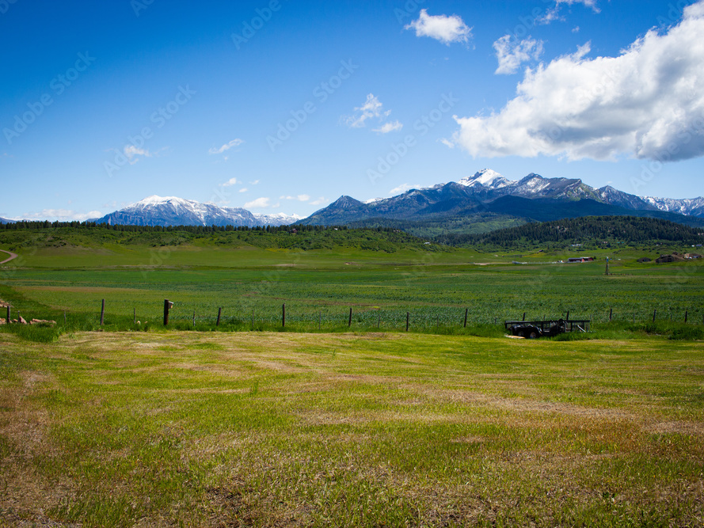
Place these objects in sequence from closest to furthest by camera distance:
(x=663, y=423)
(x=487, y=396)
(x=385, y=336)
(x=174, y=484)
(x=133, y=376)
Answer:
1. (x=174, y=484)
2. (x=663, y=423)
3. (x=487, y=396)
4. (x=133, y=376)
5. (x=385, y=336)

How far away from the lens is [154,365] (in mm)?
17594

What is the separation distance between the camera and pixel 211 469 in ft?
24.4

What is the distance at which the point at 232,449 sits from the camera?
8.18 metres

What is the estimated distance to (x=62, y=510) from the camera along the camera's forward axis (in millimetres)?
6325

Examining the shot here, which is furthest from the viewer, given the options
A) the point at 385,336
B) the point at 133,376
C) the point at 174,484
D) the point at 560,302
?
the point at 560,302

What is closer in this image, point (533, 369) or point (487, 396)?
point (487, 396)

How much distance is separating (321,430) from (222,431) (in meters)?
2.13

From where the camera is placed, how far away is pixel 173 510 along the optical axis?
6.38 meters

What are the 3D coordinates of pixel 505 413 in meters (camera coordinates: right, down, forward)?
(3.78, 3.70, 10.41)

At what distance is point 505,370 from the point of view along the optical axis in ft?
64.4

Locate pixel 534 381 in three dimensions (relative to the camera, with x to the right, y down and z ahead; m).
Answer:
(6.86, 4.44, 15.91)

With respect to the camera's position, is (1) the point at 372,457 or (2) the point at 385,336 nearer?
(1) the point at 372,457

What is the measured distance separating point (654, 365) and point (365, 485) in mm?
19415

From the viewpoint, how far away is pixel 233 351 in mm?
21878

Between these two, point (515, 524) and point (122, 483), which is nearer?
point (515, 524)

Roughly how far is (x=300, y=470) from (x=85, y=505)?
3229mm

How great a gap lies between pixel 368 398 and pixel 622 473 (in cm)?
660

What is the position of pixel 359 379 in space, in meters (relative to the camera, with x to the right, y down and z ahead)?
(0.29, 4.23, 15.46)

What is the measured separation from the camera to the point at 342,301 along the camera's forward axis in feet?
228

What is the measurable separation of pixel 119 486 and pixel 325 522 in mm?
3546

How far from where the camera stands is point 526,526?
18.9ft

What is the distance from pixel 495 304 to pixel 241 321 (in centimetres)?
4101
